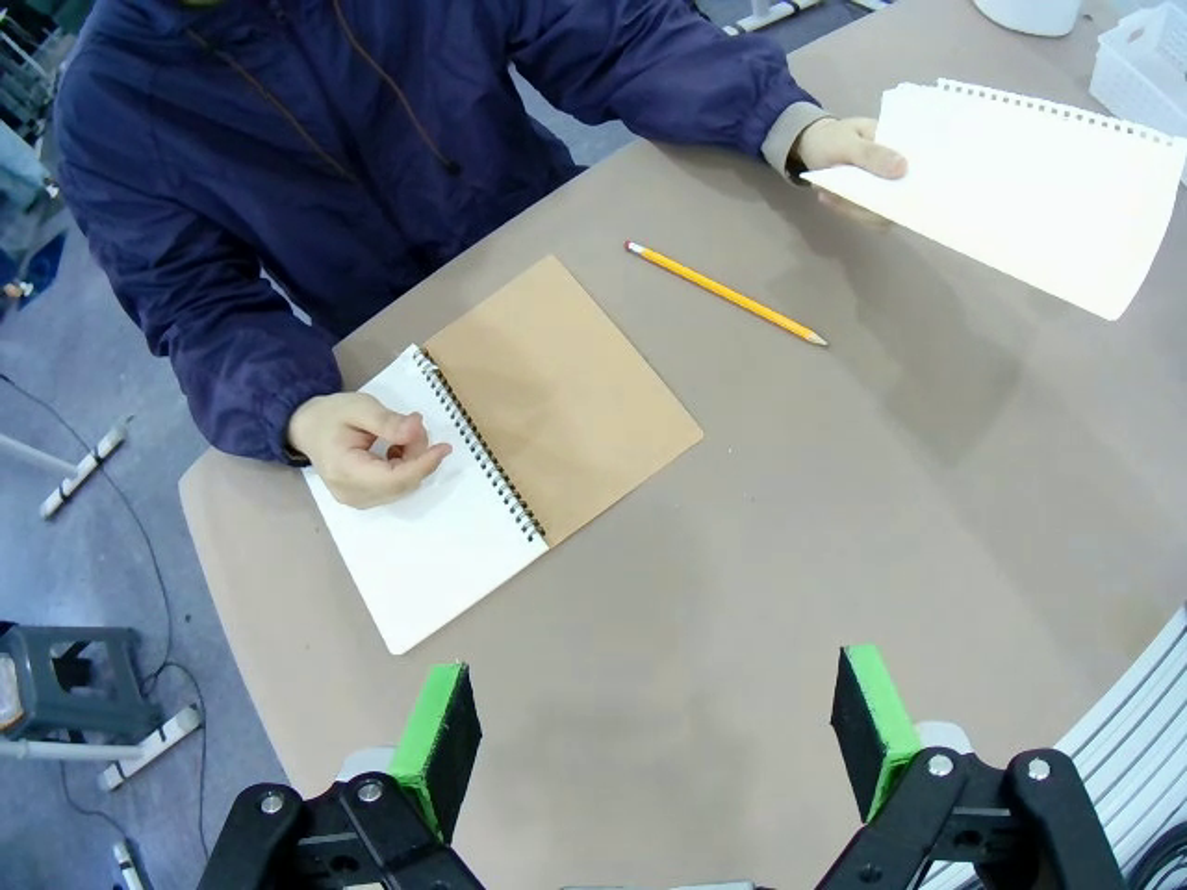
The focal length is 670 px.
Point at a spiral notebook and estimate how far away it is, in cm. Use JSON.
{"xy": [559, 421], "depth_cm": 49.9}
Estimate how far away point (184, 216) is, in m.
0.464
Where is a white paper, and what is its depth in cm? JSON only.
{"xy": [427, 555], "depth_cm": 48.8}
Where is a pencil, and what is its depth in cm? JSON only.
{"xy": [650, 254], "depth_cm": 51.7}
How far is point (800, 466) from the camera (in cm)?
44.9
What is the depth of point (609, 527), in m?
0.467
